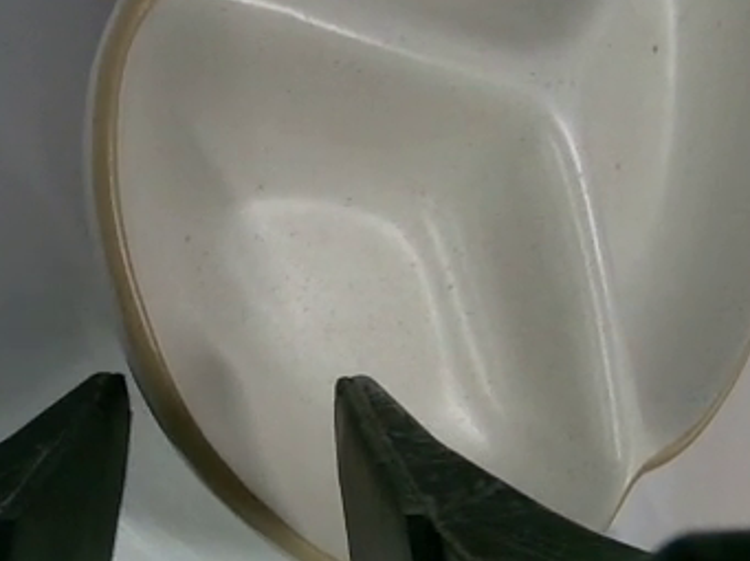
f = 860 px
**How far are the fingers' ends from the plate seen at 454,91?**
The separation between the fingertips and the plate seen at 454,91 measures 3.5in.

